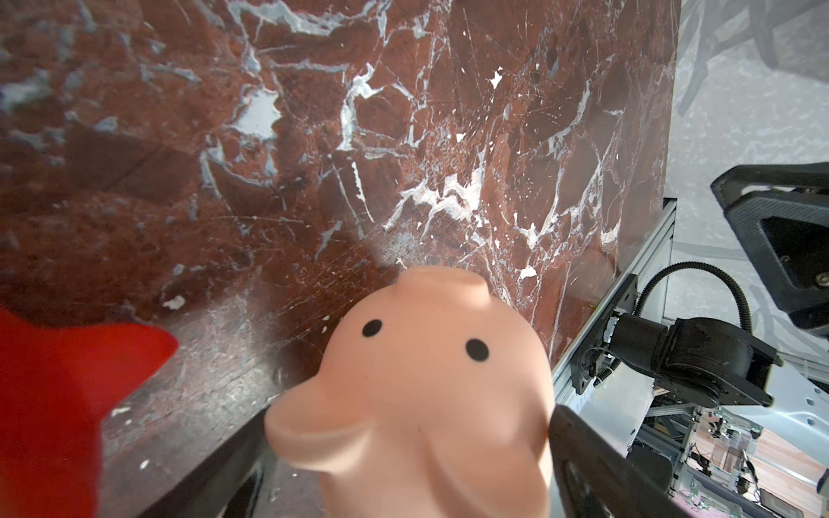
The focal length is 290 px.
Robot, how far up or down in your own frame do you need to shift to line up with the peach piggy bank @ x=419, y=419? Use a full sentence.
Measured in the wrist cam image, the peach piggy bank's vertical distance from the end effector's aim line is 1.2 centimeters up.
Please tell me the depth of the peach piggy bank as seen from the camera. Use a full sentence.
The camera sees the peach piggy bank at a depth of 8.2 centimeters.
